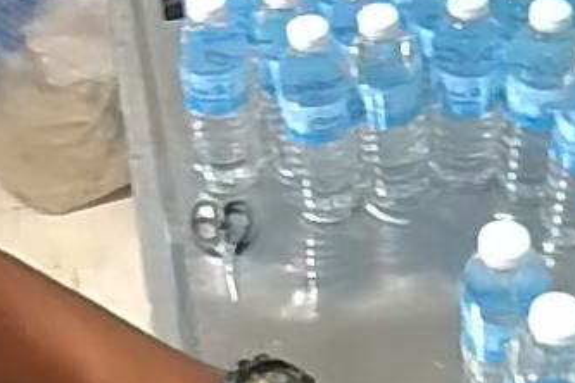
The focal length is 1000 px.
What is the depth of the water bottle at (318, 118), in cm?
87.2
